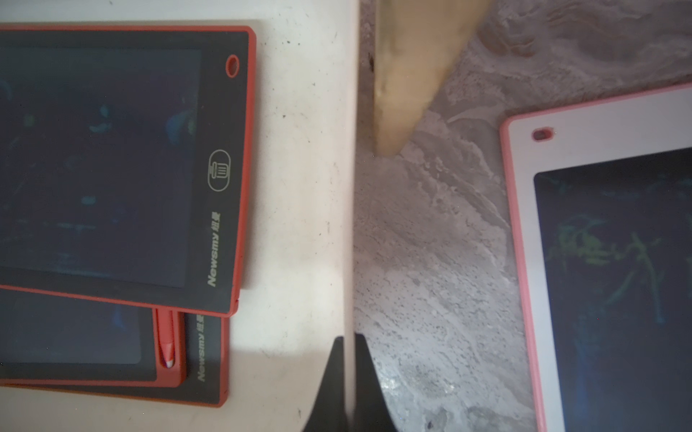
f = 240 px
How big a vertical shift, in the gripper's frame, aims the gripper at the pink-framed tablet at <599, 159> (centimeters)? Answer: 5.5 up
Let me know the depth of the writing tablet at <126, 105>. [centimeters] Number only. Answer: 12.6
Moving forward 10 centimetres along where it's aimed, does the hand stay short of the pink-framed tablet at <599, 159>? Answer: no
Quick one: in the hand's frame, is the writing tablet at <126, 105> up or down from the tool line, and how far (centimeters)? Answer: 7.8 up
Please estimate how far the stylus at <164, 314> lies ahead of the gripper tips along its pointing axis. [centimeters] Number only. Answer: 3.1
Which way must you shift to be aligned with the stylus at <164, 314>: left or right? Answer: left
